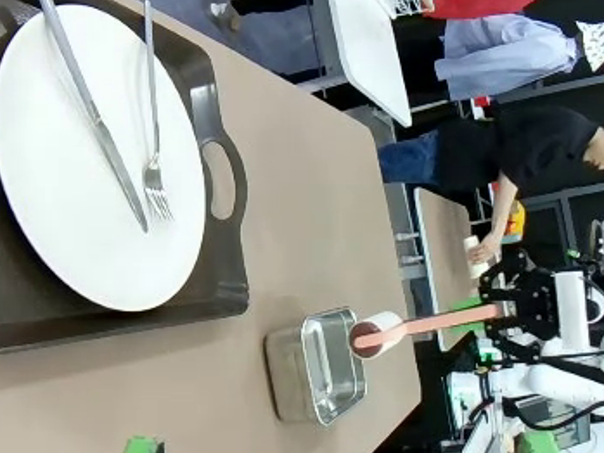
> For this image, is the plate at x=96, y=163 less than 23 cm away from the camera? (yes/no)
No.
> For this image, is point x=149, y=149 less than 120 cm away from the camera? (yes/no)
Yes.
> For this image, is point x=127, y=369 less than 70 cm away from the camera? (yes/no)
Yes.
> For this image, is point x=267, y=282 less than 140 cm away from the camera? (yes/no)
Yes.
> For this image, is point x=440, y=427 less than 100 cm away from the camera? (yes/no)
No.
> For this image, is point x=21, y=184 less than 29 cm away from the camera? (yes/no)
No.
